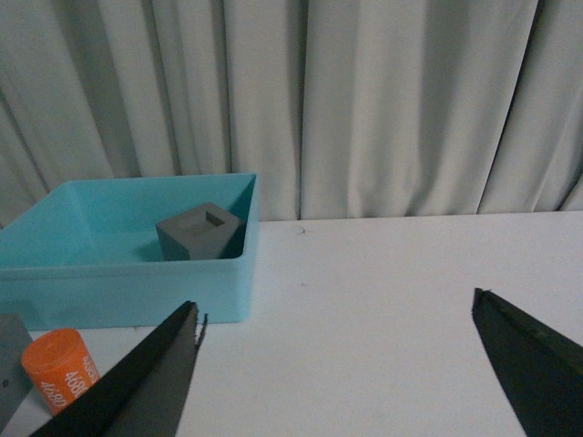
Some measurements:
(1) Sweeping right in the camera image, does the gripper travel toward or away from the rectangular-recess gray cube at (15,337)?
Solution: Away from.
(2) When packing items in order from the camera's right side to its left side, would the gripper be packed after the rectangular-recess gray cube at (15,337)?
Solution: No.
(3) From the camera's view, does the orange cylinder at (57,361) add to the count of things on the gripper's left side?
Solution: Yes.
(4) Which side of the gripper, left or right, faces away from the orange cylinder at (57,361) in the camera image?
Solution: Right.
